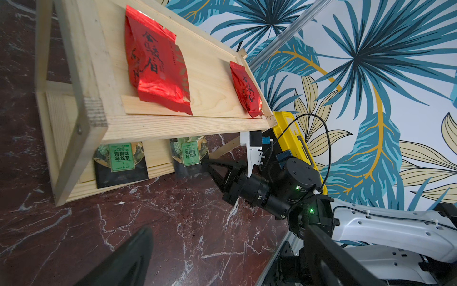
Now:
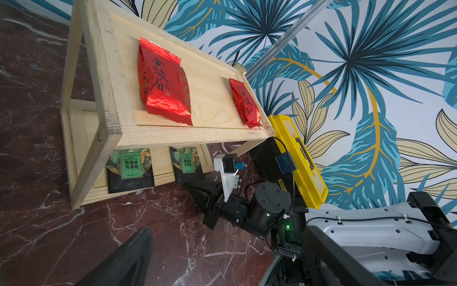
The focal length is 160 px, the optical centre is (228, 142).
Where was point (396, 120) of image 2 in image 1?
[400, 122]
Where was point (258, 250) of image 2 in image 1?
[256, 249]
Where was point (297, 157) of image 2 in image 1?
[299, 155]
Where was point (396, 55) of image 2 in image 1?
[406, 54]
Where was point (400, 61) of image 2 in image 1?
[409, 60]
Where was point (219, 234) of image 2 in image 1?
[217, 234]
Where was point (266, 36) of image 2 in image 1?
[271, 27]
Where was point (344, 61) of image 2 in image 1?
[351, 58]
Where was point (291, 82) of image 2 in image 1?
[295, 78]
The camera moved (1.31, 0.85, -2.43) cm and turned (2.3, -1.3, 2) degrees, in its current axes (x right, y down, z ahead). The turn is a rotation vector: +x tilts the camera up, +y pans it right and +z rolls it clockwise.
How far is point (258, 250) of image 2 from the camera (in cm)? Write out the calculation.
In image 1: (256, 249)
Lens distortion: small, but non-square pixels can throw off triangulation
Depth by eye: about 49.1 cm
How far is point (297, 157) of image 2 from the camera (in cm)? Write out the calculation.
In image 1: (299, 155)
Lens distortion: small
With the camera's turn undone = (299, 155) rotated by (-2.3, 1.3, -2) degrees = (304, 159)
Disparity in x = 304 - 297 = 7 px, too small to triangulate
Depth by eye: about 57.2 cm
